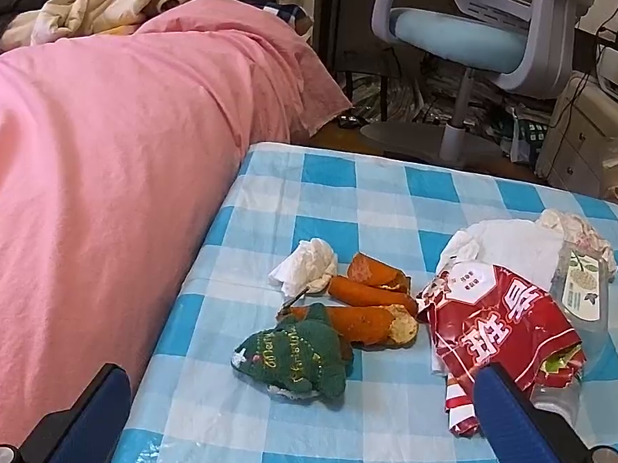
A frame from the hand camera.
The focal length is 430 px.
Operator: Which side edge of the image is the red snack bag at (501, 328) not close to, left or right?
Robot: Left
Operator: For someone behind the camera facing the same way, is the red snack bag at (501, 328) on their right-hand side?
Robot: Yes
